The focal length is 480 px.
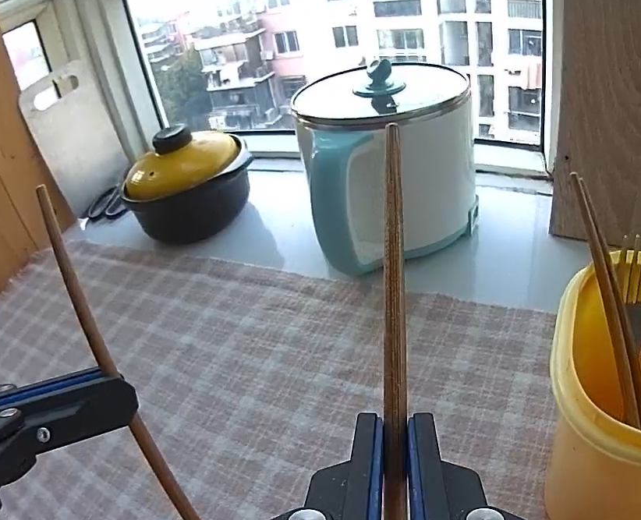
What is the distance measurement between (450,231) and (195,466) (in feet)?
0.992

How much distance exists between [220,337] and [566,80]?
1.262 feet

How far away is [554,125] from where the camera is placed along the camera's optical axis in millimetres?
472

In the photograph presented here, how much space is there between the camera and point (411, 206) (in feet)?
1.341

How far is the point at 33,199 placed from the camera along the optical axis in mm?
631

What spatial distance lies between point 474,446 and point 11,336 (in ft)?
1.757

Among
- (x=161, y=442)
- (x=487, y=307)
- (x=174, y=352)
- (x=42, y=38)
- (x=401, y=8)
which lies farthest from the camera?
(x=42, y=38)

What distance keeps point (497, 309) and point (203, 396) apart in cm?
25.2

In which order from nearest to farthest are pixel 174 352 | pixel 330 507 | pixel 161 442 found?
pixel 330 507 < pixel 161 442 < pixel 174 352

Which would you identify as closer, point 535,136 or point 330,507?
point 330,507

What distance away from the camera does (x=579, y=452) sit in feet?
0.535

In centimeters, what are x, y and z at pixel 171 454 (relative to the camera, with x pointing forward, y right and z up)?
(33.3, -11.8, -14.3)

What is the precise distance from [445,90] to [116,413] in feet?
1.177

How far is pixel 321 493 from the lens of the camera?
8.8 centimetres

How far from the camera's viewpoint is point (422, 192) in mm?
404

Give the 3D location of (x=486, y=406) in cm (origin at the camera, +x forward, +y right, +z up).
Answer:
(30.7, 11.4, -10.1)

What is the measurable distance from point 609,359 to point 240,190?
0.442 metres

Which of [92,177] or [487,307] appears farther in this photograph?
[92,177]

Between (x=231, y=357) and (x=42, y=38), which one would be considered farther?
(x=42, y=38)

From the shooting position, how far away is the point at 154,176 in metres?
0.520

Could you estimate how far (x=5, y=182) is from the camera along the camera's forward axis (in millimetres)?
583

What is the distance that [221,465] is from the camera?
1.039 feet

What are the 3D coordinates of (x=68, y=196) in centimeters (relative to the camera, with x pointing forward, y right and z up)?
(67.9, -40.0, 10.5)
